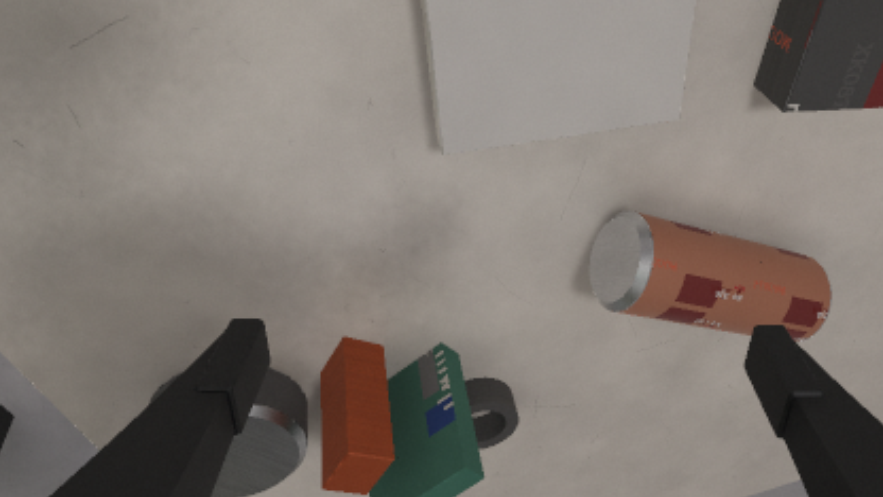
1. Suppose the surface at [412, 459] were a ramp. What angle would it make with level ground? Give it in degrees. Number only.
90
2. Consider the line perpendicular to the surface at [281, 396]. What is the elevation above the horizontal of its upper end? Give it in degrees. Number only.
0
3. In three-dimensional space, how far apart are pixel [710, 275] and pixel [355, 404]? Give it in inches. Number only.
7.5
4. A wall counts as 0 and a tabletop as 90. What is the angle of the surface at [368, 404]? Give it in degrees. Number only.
0
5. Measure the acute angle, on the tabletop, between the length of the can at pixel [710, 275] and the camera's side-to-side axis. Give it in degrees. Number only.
21
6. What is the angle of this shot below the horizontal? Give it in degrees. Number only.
49
